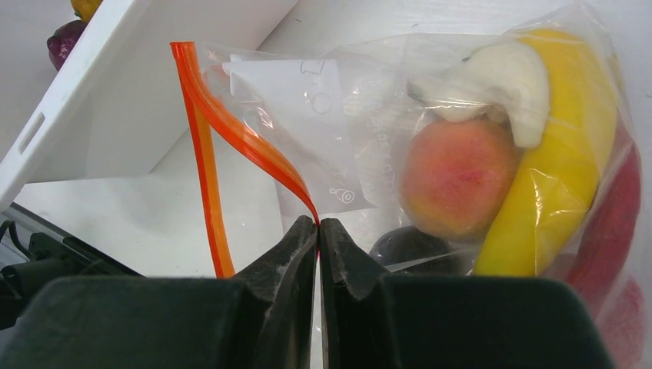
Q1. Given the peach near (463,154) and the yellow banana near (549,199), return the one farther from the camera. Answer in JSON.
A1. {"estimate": "peach"}

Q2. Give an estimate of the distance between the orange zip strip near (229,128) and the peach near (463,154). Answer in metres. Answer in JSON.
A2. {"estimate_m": 0.125}

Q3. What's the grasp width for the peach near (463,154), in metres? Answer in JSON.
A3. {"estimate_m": 0.058}

